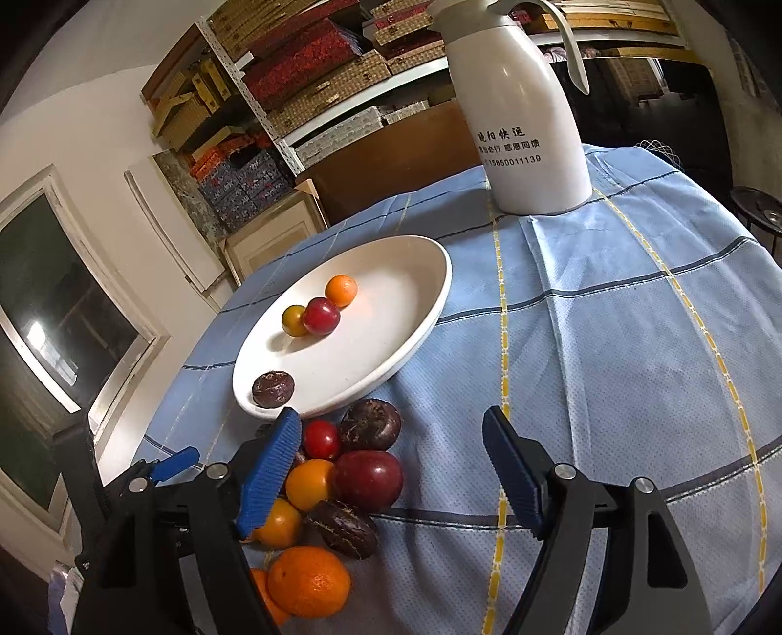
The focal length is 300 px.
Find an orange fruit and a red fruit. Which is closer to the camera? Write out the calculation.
Orange fruit: pixel (308, 578), depth ~ 11.0 cm
Red fruit: pixel (321, 314), depth ~ 30.2 cm
Comparison: 11.0 < 30.2
Closer: orange fruit
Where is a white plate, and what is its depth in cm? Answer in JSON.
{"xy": [403, 274], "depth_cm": 33.6}
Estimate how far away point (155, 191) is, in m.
1.045
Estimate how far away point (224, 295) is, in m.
1.457
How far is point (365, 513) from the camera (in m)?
0.147
